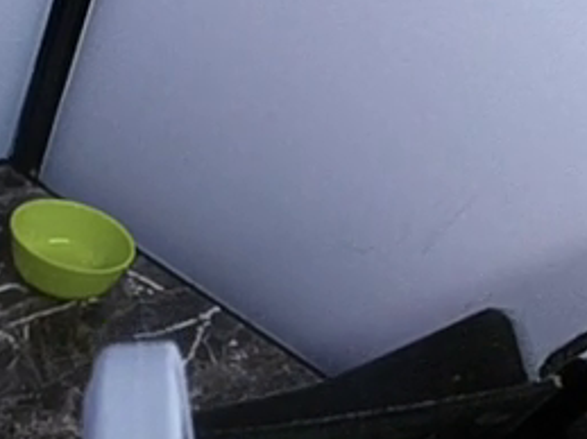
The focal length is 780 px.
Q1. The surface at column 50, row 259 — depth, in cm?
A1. 62.5 cm

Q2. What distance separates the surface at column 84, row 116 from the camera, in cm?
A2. 87.1 cm

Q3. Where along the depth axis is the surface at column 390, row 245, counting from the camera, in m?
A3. 0.750 m

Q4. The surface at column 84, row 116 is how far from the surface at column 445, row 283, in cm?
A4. 44.5 cm

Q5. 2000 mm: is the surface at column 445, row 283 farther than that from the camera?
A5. No

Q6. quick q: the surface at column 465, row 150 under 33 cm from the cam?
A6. No

